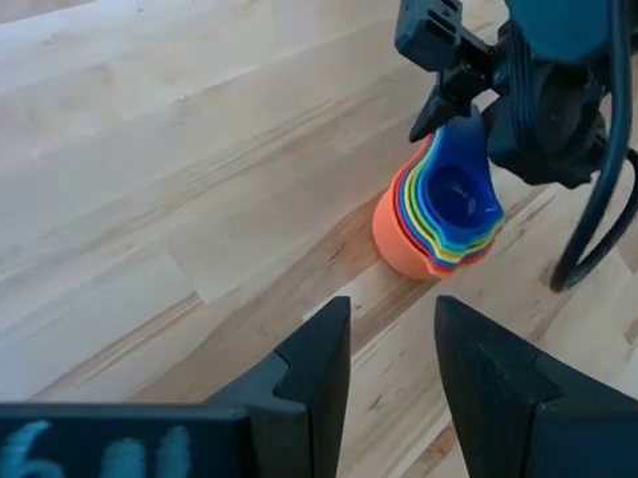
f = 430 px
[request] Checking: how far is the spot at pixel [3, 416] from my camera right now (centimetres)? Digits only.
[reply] 3.7
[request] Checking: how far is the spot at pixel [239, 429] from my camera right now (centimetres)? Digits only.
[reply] 3.6
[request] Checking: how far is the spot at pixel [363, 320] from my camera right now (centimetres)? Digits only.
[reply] 31.9
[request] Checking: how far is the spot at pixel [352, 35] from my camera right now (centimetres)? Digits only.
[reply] 38.4
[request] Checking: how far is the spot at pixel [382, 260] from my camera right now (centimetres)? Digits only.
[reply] 33.6
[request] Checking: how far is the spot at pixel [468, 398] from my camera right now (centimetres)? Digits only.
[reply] 8.0
